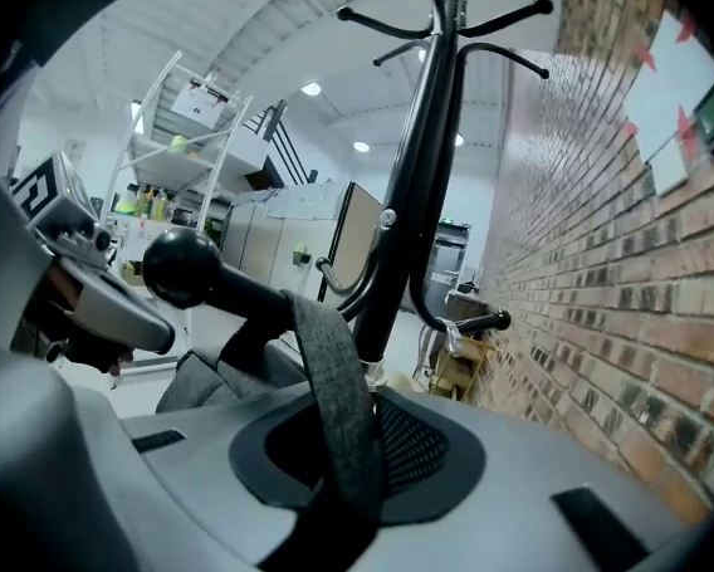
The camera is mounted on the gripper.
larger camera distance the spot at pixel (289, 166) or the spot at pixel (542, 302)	spot at pixel (289, 166)
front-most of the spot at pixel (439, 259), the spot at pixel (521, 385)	spot at pixel (521, 385)
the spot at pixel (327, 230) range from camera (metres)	1.65
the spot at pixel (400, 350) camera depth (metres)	2.52
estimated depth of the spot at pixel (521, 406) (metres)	0.48
